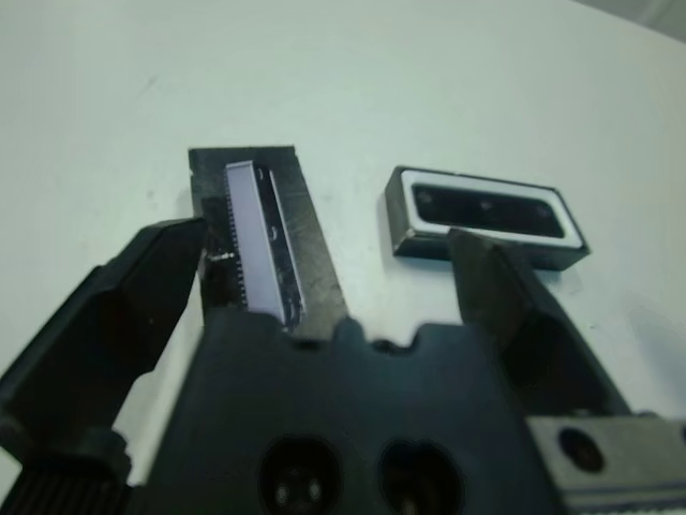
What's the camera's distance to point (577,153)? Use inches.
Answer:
Roughly 10.6 in.
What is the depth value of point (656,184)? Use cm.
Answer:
It's about 27.1 cm away.
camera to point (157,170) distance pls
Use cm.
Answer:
Somewhere near 17.5 cm.
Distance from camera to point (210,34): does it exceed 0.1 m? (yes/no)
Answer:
yes
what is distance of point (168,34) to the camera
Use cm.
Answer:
Point (168,34) sits about 24.5 cm away.
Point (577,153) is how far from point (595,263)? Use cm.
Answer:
About 12.1 cm.
